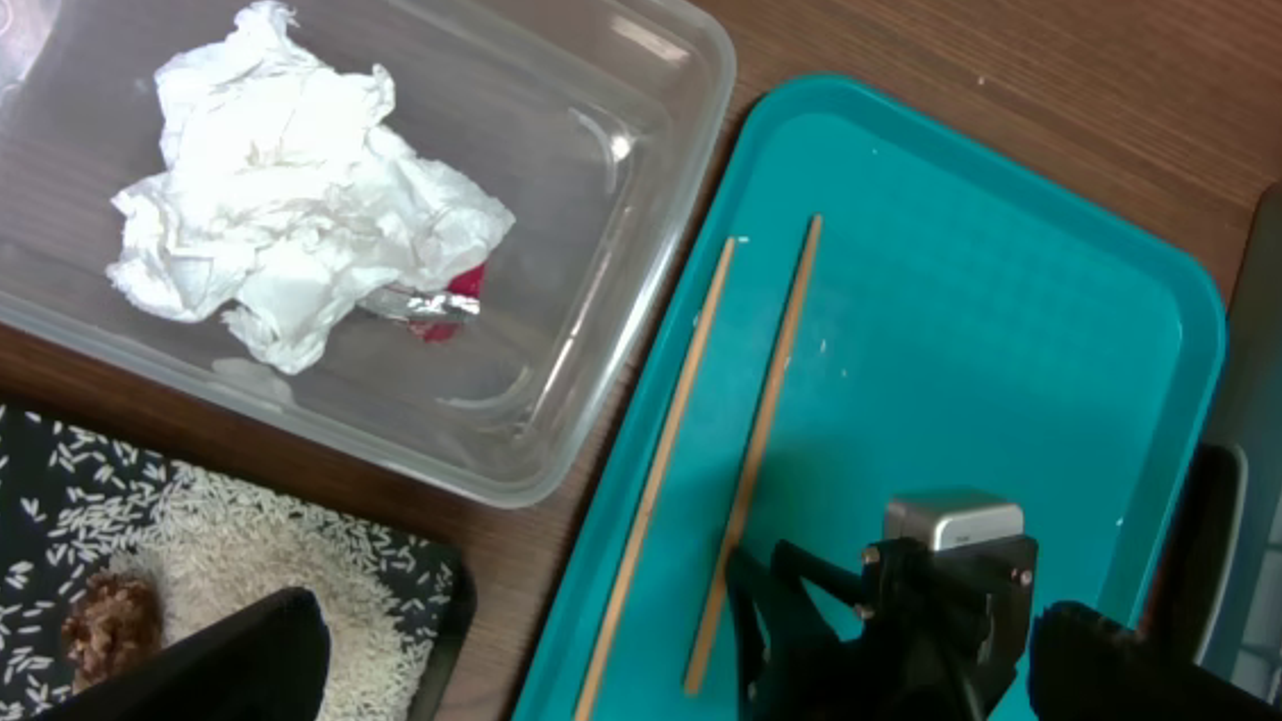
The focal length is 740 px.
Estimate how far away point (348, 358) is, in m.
0.32
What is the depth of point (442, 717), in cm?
33.3
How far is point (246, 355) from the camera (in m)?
0.28
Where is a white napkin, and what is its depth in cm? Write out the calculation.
Position in the image: (298, 214)
Endpoints: (154, 313), (392, 101)
Size in pixels = sqrt((392 - 154)^2 + (313 - 101)^2) = 319 px
Real size ≈ 11.5 cm
Distance = focal length * real size / size in pixels = 740 * 11.5 / 319 = 26.7 cm
